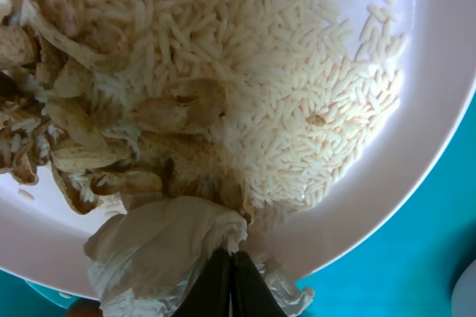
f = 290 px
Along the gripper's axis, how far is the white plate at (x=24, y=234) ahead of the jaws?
2.0 cm
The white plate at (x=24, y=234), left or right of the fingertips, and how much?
8.4 cm to the left
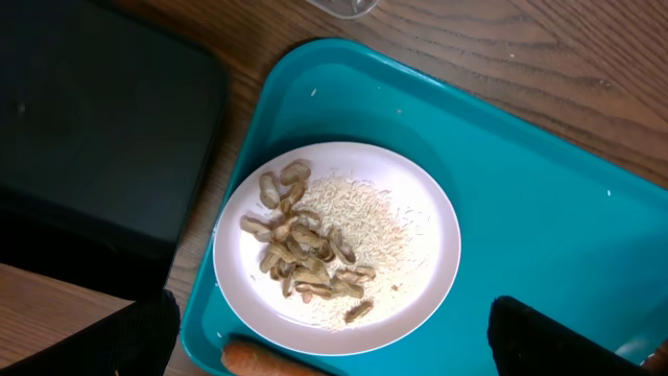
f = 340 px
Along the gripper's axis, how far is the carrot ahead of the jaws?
12.7 cm
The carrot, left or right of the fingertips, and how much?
7.4 cm to the left
